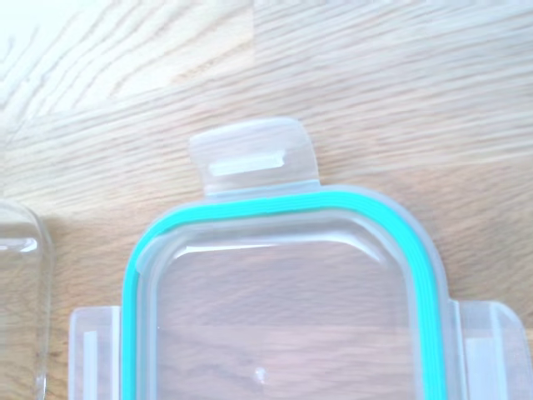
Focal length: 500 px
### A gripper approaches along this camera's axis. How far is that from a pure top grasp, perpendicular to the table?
28°.

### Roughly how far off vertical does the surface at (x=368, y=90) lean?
90°.

